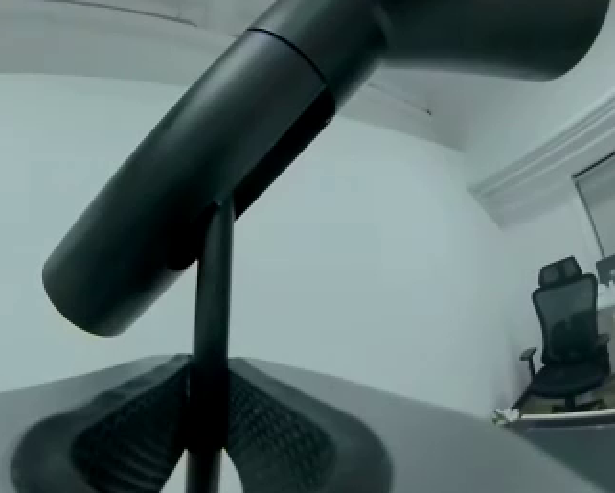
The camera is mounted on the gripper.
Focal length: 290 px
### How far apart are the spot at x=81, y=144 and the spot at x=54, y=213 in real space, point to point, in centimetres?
Estimated: 33.3 centimetres.

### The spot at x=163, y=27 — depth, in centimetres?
Roughly 154.7 centimetres from the viewpoint.

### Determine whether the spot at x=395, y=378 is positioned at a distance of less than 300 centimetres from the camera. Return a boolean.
true

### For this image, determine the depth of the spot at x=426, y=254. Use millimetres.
That's 2013 millimetres.

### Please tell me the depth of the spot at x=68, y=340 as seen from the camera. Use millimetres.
It's about 695 millimetres away.

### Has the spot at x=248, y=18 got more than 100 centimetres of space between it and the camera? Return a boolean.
true

